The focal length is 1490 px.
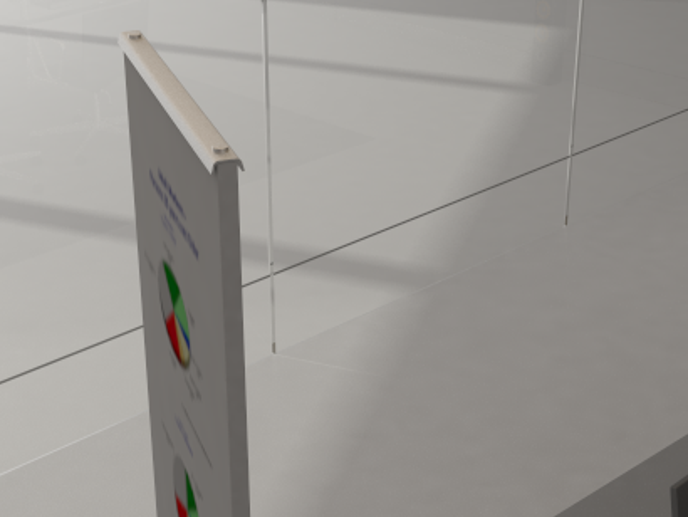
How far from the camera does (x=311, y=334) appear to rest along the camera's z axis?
20.0ft

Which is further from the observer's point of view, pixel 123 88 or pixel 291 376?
pixel 291 376

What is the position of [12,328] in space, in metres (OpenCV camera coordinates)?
(-1.12, 0.23, 4.99)

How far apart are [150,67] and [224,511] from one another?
0.70m

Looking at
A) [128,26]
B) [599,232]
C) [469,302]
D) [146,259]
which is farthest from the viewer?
[599,232]

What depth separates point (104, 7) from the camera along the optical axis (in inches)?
193

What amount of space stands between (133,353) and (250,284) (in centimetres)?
59

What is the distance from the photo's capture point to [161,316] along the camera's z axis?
2.53m

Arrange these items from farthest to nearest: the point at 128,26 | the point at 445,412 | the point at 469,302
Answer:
the point at 469,302 → the point at 445,412 → the point at 128,26

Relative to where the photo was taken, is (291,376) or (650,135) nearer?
(291,376)

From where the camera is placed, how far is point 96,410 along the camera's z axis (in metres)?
5.37

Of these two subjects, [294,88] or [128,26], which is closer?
[128,26]

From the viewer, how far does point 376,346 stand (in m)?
6.03

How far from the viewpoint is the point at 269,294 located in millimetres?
5843

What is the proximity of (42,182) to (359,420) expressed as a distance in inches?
57.9

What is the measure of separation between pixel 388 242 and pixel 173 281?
392 centimetres

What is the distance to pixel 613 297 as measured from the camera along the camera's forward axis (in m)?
6.45

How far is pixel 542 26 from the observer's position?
6589mm

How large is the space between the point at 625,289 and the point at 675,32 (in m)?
1.51

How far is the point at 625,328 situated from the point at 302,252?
138 cm

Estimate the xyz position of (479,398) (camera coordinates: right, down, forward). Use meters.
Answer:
(0.51, 0.53, 5.64)

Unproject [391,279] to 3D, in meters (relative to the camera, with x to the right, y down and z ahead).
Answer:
(0.20, 0.09, 6.36)

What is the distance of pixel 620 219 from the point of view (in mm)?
7254
